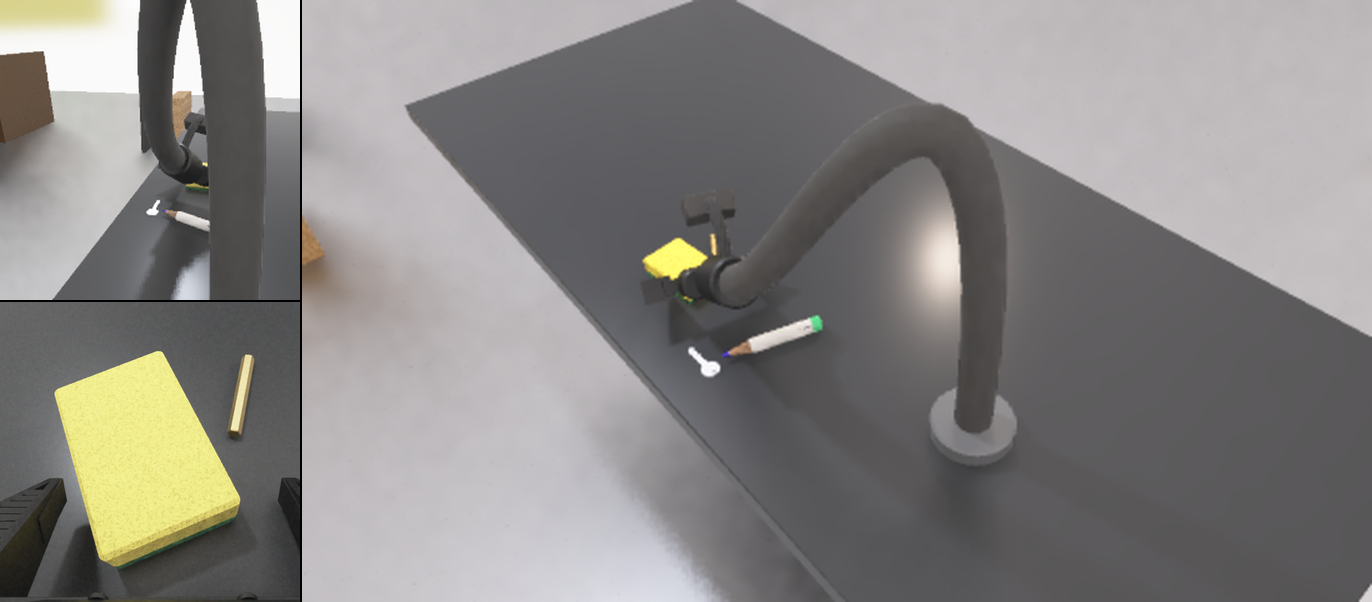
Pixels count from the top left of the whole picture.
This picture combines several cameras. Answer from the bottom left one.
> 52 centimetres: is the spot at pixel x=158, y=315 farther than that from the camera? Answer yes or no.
no
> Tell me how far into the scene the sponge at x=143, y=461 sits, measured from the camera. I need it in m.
0.135 metres
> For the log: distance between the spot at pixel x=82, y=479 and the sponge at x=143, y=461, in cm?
2.7 centimetres
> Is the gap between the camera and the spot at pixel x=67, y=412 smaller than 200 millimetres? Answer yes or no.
yes
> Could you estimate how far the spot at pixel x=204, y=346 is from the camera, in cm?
19.3 centimetres
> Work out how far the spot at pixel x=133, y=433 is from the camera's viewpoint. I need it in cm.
14.2 centimetres
